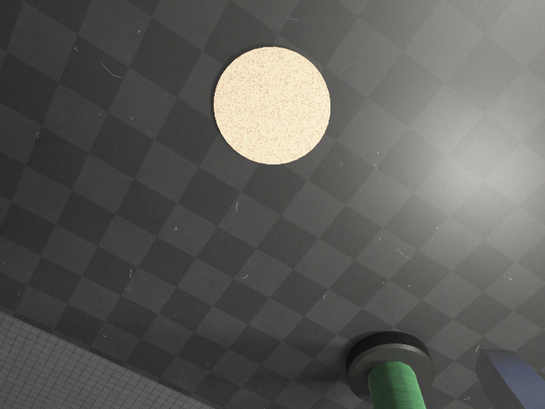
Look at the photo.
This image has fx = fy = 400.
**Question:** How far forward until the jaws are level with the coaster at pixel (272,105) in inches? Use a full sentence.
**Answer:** For the fingertips to be even with the coaster, the arm must advance 10.0 inches.

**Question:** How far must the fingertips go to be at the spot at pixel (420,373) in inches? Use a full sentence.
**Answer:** The spot at pixel (420,373) lies roughly 15.2 inches from the fingertips.

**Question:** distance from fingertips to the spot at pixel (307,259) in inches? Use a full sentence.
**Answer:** The gap between the jaw tips and the spot at pixel (307,259) is about 11.7 inches.

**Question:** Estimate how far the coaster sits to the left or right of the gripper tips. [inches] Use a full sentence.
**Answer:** The left/right displacement of the coaster relative to the tool tip is 0.2 inches to the right.

